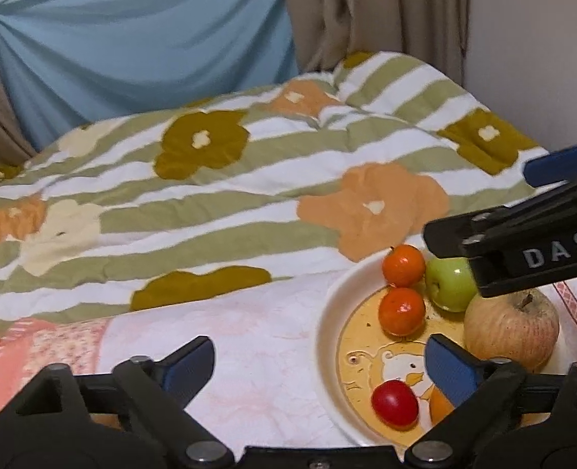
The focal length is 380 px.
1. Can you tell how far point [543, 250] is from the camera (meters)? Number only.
0.094
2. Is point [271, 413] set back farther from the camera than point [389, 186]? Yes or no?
No
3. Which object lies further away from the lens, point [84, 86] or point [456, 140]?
point [84, 86]
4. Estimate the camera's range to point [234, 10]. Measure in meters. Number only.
1.204
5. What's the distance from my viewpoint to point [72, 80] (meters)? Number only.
1.220
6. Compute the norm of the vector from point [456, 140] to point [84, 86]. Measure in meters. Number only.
1.304
